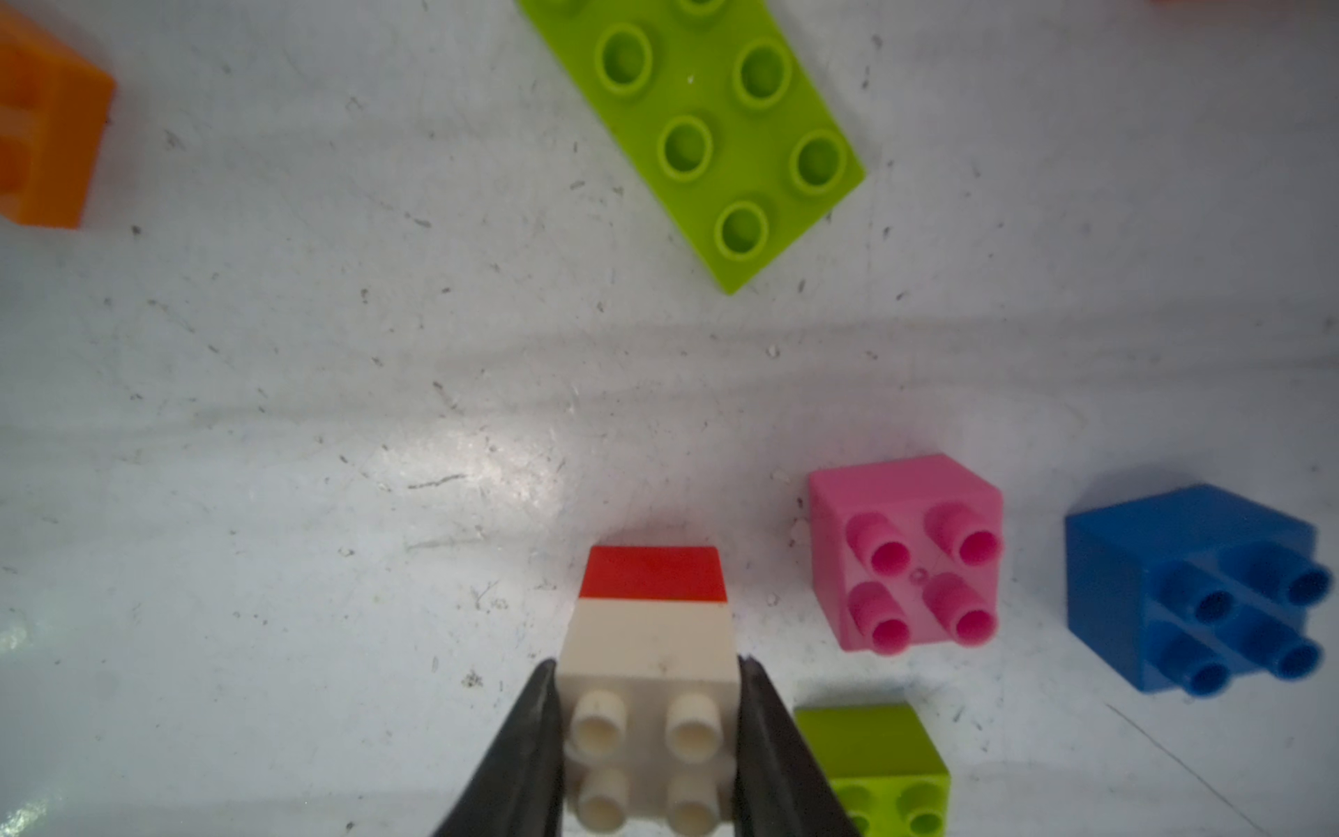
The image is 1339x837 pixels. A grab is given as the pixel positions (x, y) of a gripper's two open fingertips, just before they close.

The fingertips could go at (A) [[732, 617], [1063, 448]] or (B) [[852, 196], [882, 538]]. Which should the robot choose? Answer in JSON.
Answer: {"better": "A", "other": "finger_hits_object"}

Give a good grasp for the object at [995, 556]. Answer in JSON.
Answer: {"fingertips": [[765, 545], [1007, 525]]}

